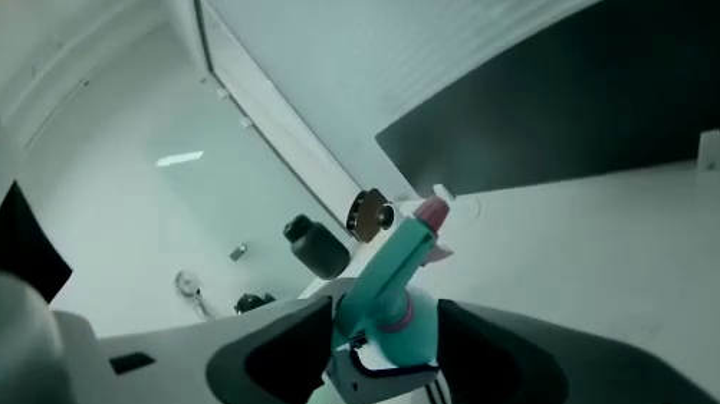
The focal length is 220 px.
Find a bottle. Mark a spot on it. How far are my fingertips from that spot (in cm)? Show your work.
Where the fingertips would meet: pixel (364, 296), depth ≈ 10.7 cm
Bottle: pixel (314, 245), depth ≈ 62.4 cm
Ahead = object depth - fingertip depth = 62.4 - 10.7 = 51.7 cm
Right of the fingertips ≈ -18.5 cm
Down from the fingertips ≈ 9.8 cm
Distance = √(ahead² + right² + down²) = √(51.7² + (-18.5)² + 9.8²) = 55.8 cm
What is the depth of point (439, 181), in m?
0.554
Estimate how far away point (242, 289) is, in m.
1.459
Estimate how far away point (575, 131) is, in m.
0.250
